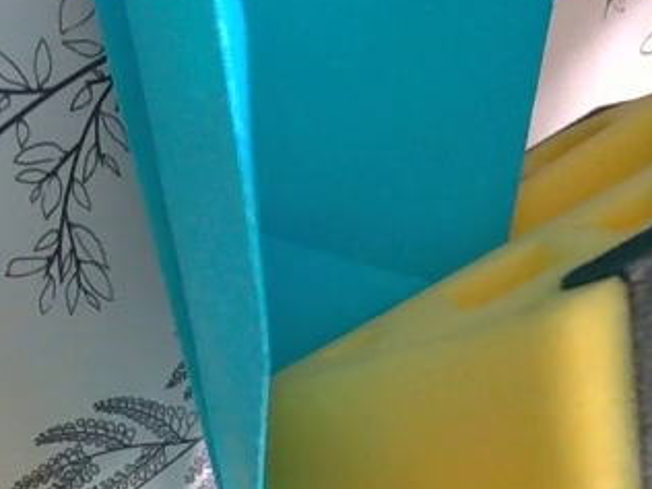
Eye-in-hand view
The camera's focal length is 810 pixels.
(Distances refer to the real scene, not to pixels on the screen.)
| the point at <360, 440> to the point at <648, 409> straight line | 2.4 cm |
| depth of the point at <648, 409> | 5.8 cm |
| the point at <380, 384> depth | 6.9 cm |
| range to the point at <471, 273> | 7.9 cm |
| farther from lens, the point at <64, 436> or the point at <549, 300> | the point at <64, 436> |
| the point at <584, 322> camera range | 5.8 cm |
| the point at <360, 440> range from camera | 7.2 cm |
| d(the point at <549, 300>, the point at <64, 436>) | 7.2 cm |
